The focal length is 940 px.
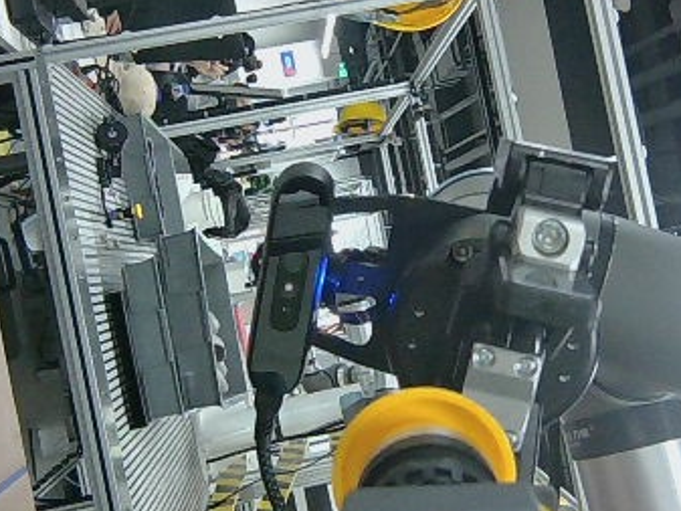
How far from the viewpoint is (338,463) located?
0.197 m

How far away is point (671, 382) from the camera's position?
0.448 m

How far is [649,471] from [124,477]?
1.518 m

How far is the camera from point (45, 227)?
1.831 metres

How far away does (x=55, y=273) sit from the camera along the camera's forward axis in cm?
182.5

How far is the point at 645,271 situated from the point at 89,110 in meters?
1.967

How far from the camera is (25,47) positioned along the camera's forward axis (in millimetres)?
1896

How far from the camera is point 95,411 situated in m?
1.822

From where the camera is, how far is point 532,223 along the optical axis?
24.1cm

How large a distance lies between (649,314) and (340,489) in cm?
28.0

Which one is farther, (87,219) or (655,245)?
(87,219)

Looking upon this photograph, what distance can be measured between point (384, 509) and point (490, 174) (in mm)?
283

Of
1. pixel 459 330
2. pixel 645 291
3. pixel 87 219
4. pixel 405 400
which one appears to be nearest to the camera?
pixel 405 400

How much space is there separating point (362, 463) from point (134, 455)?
191.1 cm

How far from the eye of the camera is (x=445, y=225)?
0.323m

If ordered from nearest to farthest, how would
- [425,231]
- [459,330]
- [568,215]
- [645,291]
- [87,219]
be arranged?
[568,215] → [459,330] → [425,231] → [645,291] → [87,219]

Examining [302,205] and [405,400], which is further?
[302,205]

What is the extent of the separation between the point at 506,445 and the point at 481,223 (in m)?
0.130

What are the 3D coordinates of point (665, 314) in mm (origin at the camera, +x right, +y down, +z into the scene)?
(151, 27, 430)

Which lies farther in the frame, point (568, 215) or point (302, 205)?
point (302, 205)

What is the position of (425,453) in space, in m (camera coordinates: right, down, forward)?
(0.017, 0.039, 0.185)

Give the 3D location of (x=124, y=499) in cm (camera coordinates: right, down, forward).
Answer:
(-42.1, 47.7, 185.2)

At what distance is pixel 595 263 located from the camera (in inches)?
16.45
